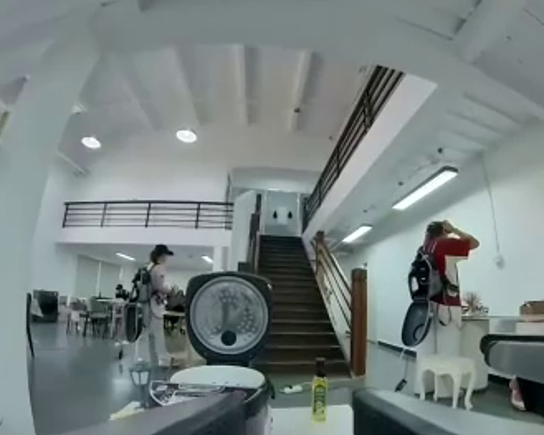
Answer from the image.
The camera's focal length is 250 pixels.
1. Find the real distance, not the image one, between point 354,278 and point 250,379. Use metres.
2.47 metres
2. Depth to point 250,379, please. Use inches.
23 inches
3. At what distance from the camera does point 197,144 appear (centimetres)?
766 centimetres
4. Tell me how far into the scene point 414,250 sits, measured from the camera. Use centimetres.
363 centimetres
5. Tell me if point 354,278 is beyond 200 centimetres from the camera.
yes
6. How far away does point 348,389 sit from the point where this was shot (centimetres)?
197 centimetres
